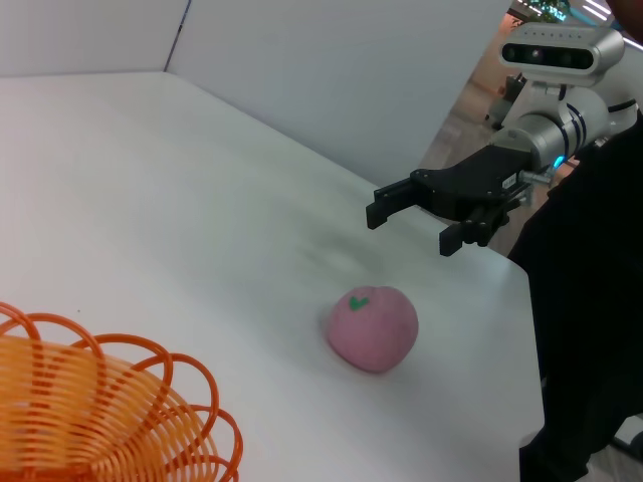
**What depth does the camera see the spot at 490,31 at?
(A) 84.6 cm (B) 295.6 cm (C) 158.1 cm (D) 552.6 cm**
(A) 84.6 cm

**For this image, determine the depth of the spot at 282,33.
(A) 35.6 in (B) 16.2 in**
(A) 35.6 in

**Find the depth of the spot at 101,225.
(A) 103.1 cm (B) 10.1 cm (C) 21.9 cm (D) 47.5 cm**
(D) 47.5 cm

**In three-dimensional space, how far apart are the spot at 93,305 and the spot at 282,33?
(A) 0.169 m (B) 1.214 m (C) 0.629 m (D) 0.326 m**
(C) 0.629 m

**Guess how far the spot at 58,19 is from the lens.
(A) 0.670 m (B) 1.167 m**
(A) 0.670 m

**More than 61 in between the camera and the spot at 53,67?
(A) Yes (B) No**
(B) No

